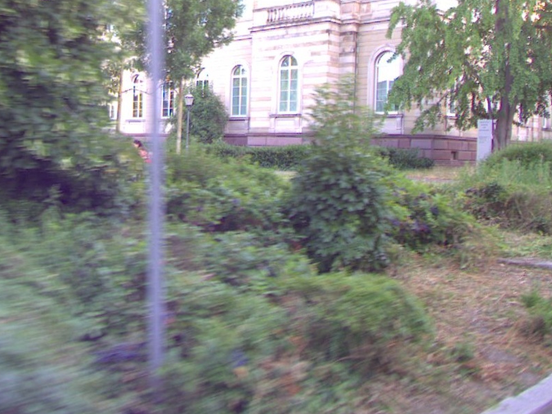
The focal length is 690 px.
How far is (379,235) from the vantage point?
29.4ft

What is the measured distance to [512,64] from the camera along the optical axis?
3178 cm

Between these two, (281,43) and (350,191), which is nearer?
(350,191)

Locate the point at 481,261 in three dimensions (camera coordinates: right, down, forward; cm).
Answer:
(229, 58, 874)

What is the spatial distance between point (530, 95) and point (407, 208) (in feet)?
79.5

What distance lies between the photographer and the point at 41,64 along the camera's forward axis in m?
5.67

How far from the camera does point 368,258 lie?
24.6 ft

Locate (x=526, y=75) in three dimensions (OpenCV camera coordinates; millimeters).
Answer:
(9488, -5023, 29385)

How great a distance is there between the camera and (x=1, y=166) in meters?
5.91

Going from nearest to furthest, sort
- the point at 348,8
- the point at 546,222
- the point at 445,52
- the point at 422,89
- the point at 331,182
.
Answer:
the point at 331,182, the point at 546,222, the point at 422,89, the point at 445,52, the point at 348,8

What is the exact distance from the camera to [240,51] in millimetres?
44679

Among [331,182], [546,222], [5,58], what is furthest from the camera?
[546,222]

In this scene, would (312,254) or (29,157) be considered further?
(312,254)

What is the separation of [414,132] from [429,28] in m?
8.08

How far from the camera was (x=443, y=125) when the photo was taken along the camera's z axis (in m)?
38.1

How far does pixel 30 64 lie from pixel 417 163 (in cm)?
3035

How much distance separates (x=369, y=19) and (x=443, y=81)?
956 cm

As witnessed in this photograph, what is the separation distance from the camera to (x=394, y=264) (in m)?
7.54

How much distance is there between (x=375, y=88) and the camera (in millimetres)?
39434

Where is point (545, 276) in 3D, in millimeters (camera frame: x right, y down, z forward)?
(2770, 679, 8211)

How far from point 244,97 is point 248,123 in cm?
362

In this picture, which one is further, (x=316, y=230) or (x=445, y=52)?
(x=445, y=52)

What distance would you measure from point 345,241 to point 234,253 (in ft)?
3.47
